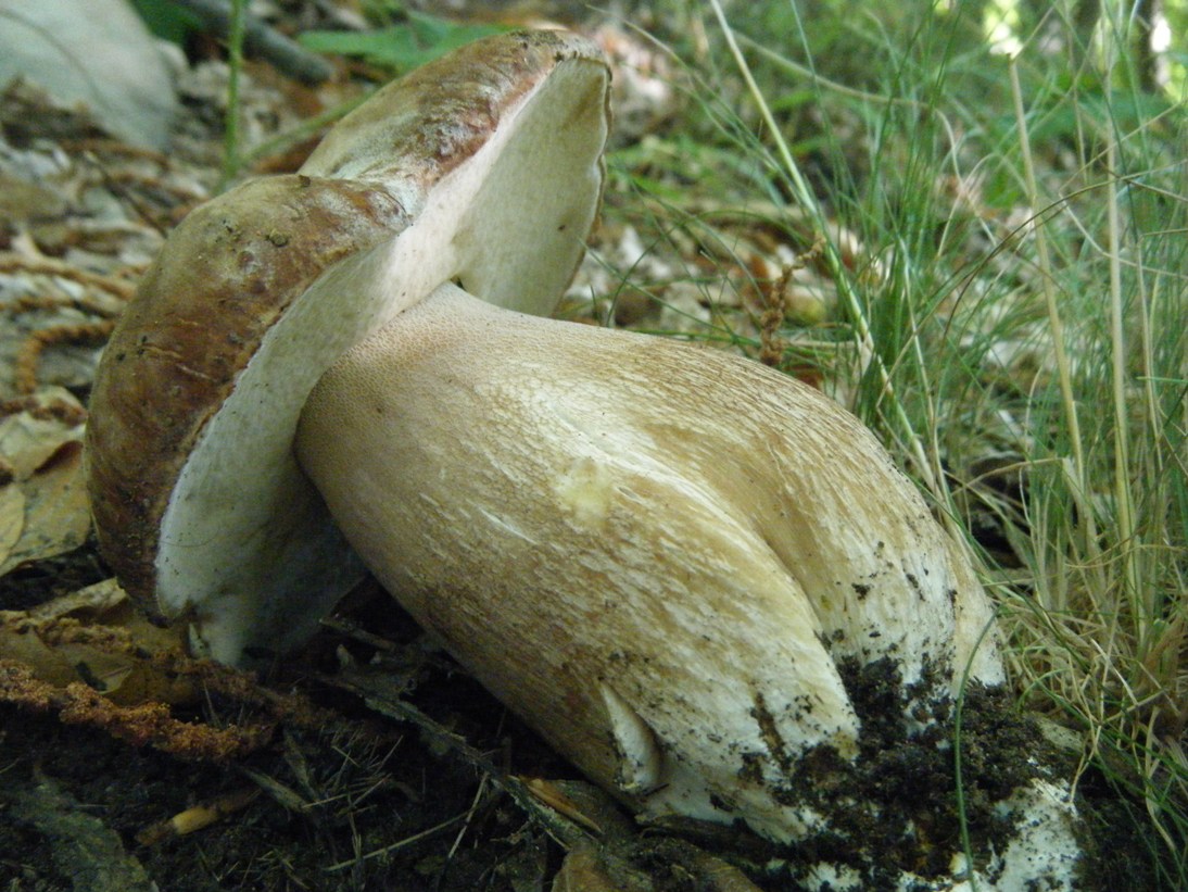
Q: I'm wondering whether the mushroom stem at pixel x=643, y=548 is less wide than 0.03 m.
(a) Yes
(b) No
A: b
Q: What is the real-world size of the mushroom cap at pixel x=314, y=298 at its longest?
(a) 0.371 m
(b) 0.112 m
(c) 0.167 m
(d) 0.249 m
A: b
